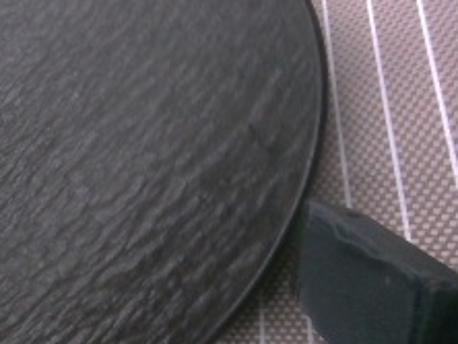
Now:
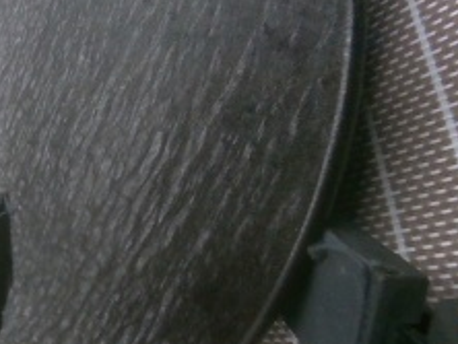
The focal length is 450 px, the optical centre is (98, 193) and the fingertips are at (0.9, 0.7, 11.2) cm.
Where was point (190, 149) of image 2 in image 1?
[168, 196]
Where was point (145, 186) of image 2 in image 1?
[119, 216]
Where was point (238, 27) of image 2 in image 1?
[226, 118]
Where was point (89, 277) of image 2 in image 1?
[46, 282]
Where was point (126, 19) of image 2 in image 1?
[128, 79]
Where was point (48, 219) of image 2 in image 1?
[9, 224]
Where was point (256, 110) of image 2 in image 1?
[232, 181]
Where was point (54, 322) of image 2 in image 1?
[0, 317]
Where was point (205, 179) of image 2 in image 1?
[177, 222]
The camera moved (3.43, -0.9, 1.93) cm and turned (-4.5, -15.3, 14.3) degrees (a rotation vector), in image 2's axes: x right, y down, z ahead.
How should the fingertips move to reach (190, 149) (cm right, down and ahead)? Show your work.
Same point in image 1: (168, 196)
Lens distortion: small
Without the rotation = (168, 196) rotated by (4.5, 15.3, -14.3) degrees = (293, 125)
Disparity in x = 293 - 190 = 103 px
Pixels from centre = 293 - 98 = 195 px
Depth = (focal length * move right - pixels from centre * move ahead) / disparity = (450 * 3.43 - 195 * 1.93) / 103 = (1543.5 - 376.35) / 103 = 1167.15 / 103 = 11.3 cm
Right of the camera = (x - centre x) * depth / focal length = (190 - 98) * 11.3 / 450 = 2.3 cm
Down from the camera = (y - centre y) * depth / focal length = (149 - 193) * 11.3 / 450 = -1.1 cm
Offset = (right, down, depth) - fingertips = (2.3, -1.1, 11.3) - (0.9, 0.7, 11.2) = (1.4, -1.8, 0.1) cm
Between the fingers? maybe
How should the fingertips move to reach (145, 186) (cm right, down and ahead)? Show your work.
Same point in image 1: (119, 216)
Lens distortion: small
Without the rotation = (119, 216) rotated by (4.5, 15.3, -14.3) degrees = (244, 159)
Disparity in x = 244 - 145 = 99 px
Pixels from centre = 244 - 98 = 146 px
Depth = (focal length * move right - pixels from centre * move ahead) / disparity = (450 * 3.43 - 146 * 1.93) / 99 = (1543.5 - 281.78) / 99 = 1261.72 / 99 = 12.7 cm
Right of the camera = (x - centre x) * depth / focal length = (145 - 98) * 12.7 / 450 = 1.3 cm
Down from the camera = (y - centre y) * depth / focal length = (186 - 193) * 12.7 / 450 = -0.2 cm
Offset = (right, down, depth) - fingertips = (1.3, -0.2, 12.7) - (0.9, 0.7, 11.2) = (0.4, -0.9, 1.5) cm
Between the fingers? no
